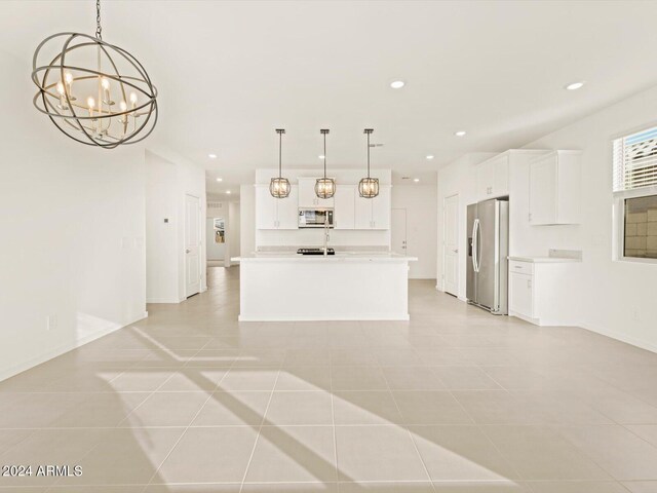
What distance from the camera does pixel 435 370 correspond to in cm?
313

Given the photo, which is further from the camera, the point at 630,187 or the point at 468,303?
the point at 468,303

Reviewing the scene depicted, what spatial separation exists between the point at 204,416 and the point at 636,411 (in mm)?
3021

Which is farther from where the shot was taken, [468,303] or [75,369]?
[468,303]

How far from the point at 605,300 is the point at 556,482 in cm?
349

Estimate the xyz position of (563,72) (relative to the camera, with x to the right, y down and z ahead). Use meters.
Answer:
(2.27, -1.68, 3.28)

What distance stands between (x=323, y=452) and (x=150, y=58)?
133 inches

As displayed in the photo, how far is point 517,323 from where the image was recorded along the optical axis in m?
4.84

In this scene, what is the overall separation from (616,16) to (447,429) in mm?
3146

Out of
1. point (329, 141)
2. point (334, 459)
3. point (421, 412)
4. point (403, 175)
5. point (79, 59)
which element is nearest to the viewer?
point (334, 459)

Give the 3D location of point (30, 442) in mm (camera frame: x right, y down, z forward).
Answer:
(-1782, 1169, 2029)

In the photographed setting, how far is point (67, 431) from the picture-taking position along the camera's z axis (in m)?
2.13

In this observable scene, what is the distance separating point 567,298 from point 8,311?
249 inches

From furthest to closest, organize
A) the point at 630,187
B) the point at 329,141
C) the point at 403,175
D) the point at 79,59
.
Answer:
1. the point at 403,175
2. the point at 329,141
3. the point at 630,187
4. the point at 79,59

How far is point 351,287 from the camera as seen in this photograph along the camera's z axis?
5043 mm

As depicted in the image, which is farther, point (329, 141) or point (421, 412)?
point (329, 141)

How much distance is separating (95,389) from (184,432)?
44.4 inches

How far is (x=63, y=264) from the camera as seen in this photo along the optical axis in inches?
139

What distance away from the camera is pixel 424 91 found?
3719 millimetres

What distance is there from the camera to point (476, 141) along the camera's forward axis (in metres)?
5.64

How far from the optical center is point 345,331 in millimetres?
4441

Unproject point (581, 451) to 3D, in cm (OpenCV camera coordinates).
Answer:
(145, 117, 195)

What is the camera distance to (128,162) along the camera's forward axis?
15.5 ft
